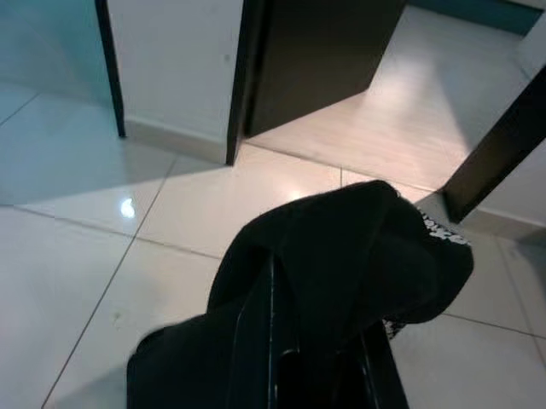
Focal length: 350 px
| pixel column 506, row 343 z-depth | 0.900 m |
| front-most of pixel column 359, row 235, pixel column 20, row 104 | Pixel column 359, row 235 |
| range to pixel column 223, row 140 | 1.085 m |
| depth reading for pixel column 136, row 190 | 0.987 m |
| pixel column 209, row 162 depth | 1.097 m |
